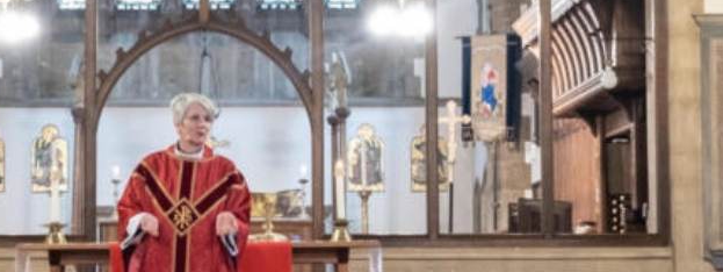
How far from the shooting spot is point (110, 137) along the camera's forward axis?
18.6 meters

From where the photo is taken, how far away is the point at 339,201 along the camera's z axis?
813 centimetres

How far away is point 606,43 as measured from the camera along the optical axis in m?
9.81

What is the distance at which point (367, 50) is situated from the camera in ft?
64.4

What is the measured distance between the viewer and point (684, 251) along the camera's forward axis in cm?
828

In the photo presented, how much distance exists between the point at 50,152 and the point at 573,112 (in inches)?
355

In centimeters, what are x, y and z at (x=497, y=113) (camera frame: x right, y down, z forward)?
(95, -16, 1030)

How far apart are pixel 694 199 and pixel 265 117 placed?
11.2m

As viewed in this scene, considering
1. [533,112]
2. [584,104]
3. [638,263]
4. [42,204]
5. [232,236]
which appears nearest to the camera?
[232,236]

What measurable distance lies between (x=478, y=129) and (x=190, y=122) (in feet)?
14.5

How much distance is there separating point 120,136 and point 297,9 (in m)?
3.26

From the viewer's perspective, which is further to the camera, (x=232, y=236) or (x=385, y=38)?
(x=385, y=38)

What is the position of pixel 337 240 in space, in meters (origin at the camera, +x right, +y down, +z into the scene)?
(-0.12, 0.50, 6.95)

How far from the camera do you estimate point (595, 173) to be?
37.1ft

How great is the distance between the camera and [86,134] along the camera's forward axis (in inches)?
313

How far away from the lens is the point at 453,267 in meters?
8.23

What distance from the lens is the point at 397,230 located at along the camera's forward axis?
18.3 meters

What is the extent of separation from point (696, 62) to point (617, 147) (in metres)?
2.62

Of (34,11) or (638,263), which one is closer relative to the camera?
(638,263)

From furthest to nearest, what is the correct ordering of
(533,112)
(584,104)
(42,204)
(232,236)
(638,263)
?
(42,204), (533,112), (584,104), (638,263), (232,236)

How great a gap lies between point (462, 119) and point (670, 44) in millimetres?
3835

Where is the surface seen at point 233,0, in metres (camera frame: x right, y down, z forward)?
(-1.78, -1.88, 19.99)

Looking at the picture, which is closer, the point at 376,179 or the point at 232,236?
the point at 232,236
